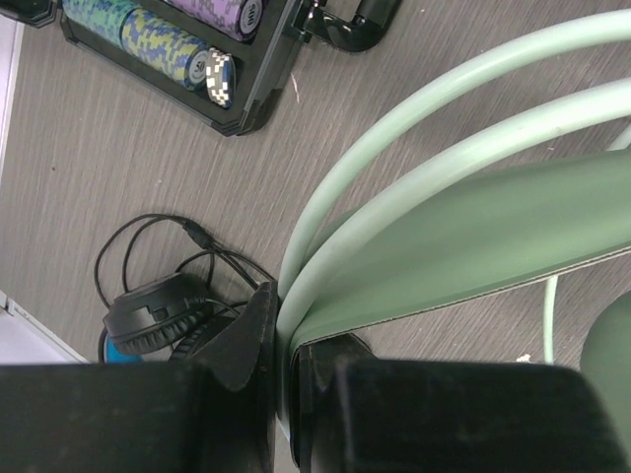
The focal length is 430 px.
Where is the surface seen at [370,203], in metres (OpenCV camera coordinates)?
(0.011, -0.007, 0.091)

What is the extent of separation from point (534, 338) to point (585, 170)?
28.8cm

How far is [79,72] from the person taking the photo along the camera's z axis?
1.452ft

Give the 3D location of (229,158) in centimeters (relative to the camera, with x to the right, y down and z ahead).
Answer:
(-8.2, -7.5, 40.3)

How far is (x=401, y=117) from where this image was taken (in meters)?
0.098

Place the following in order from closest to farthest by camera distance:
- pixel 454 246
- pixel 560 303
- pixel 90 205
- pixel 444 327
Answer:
pixel 454 246
pixel 560 303
pixel 444 327
pixel 90 205

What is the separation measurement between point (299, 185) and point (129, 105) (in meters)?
0.203

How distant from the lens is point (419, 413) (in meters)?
0.035

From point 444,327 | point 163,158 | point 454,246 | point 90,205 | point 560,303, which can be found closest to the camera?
point 454,246

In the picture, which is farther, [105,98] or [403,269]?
[105,98]

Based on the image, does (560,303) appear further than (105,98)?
No

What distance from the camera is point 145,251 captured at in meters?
0.466

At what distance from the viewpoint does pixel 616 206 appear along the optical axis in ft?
0.302

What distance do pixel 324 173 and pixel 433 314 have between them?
0.501 feet

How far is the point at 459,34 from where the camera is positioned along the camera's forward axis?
0.314 meters

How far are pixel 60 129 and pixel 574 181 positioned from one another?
52.2 cm

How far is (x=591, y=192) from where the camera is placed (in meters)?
0.095

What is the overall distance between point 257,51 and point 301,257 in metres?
0.254

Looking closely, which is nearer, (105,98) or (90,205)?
(105,98)

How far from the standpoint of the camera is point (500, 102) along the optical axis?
315 mm

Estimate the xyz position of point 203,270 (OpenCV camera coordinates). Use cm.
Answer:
(-11.8, 3.6, 44.2)

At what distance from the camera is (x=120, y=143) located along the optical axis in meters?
0.444
